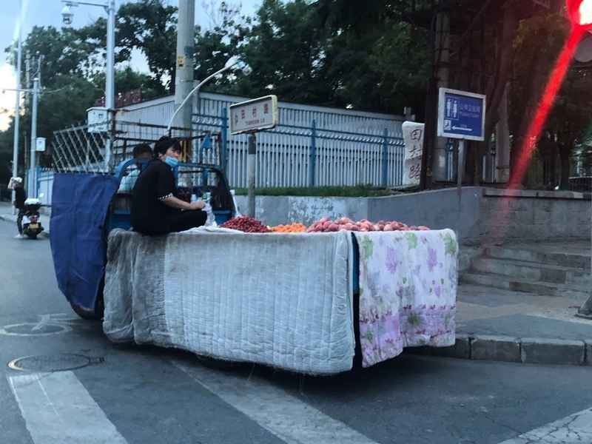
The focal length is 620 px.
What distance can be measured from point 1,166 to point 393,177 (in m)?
51.2

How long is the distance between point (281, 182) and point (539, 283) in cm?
752

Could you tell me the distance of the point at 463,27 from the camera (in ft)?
41.2

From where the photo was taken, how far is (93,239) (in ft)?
20.7

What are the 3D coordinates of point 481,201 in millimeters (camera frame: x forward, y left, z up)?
(10570, -3180, 349)

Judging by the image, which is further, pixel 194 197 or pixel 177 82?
pixel 177 82

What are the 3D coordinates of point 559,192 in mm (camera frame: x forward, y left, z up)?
(11242, -4813, 533)

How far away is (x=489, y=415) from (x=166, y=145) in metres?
3.72

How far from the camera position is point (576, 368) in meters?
5.75

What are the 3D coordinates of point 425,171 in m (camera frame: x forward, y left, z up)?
(11.93, -2.50, 0.98)

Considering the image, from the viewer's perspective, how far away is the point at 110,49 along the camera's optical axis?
20.5 m

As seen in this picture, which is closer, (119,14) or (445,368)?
(445,368)

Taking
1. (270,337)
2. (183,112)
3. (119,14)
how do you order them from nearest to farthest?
(270,337) → (183,112) → (119,14)

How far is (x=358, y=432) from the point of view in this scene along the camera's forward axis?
3.96 m

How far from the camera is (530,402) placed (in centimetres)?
466

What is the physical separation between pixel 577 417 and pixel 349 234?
205 cm

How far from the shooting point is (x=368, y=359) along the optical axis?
15.5 feet

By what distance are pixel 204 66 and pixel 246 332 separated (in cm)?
3245

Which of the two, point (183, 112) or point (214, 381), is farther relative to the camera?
point (183, 112)

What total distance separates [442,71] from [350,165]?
4415 mm

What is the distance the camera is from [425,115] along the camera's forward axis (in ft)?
40.5

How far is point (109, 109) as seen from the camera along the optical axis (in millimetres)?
7070

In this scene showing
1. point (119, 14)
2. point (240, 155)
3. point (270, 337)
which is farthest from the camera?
point (119, 14)
